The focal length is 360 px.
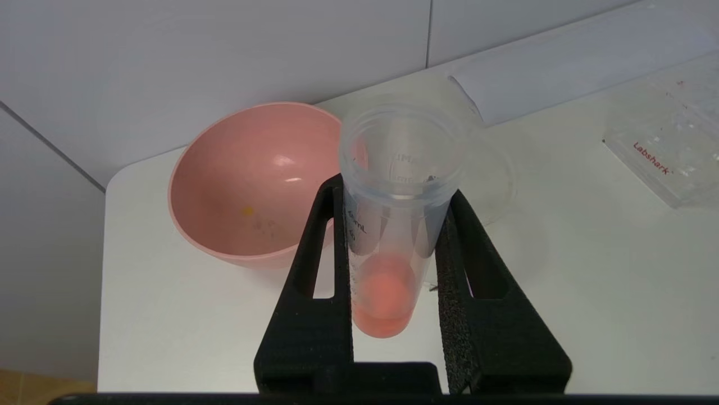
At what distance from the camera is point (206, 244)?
0.27m

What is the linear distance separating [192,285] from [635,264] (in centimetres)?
37.2

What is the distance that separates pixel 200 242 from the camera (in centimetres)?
26.1

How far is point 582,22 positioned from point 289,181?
0.42 m

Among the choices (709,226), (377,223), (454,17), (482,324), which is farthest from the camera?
(454,17)

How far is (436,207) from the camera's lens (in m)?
0.10

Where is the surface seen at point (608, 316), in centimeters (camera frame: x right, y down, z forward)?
(19.1, 8.9, 27.2)

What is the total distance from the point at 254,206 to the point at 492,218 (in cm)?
21.9

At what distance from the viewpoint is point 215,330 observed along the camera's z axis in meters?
0.30

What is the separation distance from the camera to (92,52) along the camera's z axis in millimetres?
295

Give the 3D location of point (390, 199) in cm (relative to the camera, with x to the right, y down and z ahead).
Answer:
(0.9, 0.0, 9.2)

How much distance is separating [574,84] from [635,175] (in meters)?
0.12

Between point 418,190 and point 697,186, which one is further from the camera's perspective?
point 697,186

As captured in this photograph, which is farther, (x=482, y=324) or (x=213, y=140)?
(x=213, y=140)

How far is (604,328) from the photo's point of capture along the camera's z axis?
26.8 centimetres

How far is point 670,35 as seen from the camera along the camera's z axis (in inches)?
16.68

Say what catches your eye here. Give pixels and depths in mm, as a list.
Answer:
- tube [388, 270]: 116 mm

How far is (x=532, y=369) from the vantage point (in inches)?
2.49
